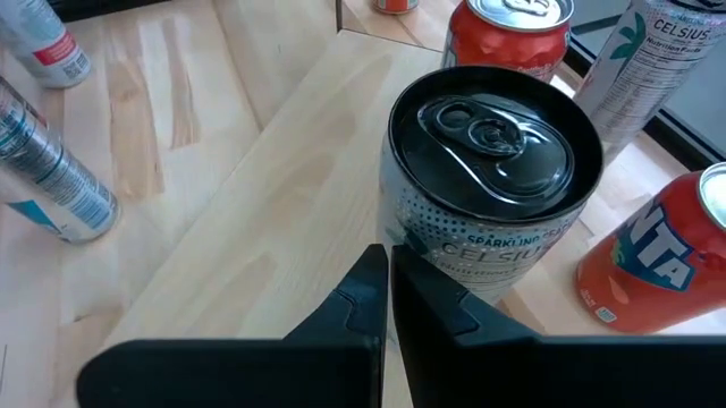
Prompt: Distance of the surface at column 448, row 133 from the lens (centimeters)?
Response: 9.6 centimeters

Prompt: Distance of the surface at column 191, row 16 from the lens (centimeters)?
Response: 48.6 centimeters

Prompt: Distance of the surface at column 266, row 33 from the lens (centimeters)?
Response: 46.1 centimeters

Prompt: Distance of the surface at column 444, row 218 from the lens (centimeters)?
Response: 8.8 centimeters

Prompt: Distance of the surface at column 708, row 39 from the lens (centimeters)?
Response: 21.6 centimeters

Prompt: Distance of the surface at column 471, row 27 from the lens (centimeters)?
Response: 19.0 centimeters

